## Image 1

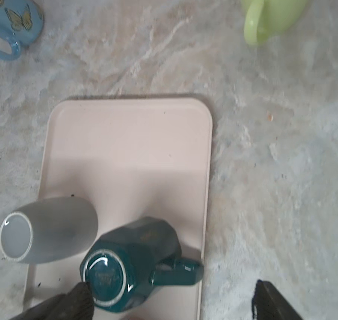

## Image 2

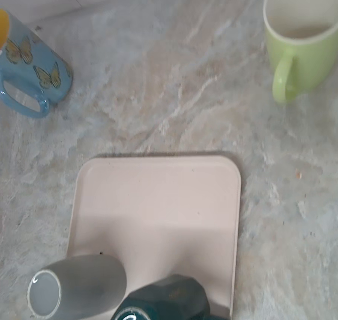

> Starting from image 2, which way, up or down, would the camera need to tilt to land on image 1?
down
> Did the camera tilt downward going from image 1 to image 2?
no
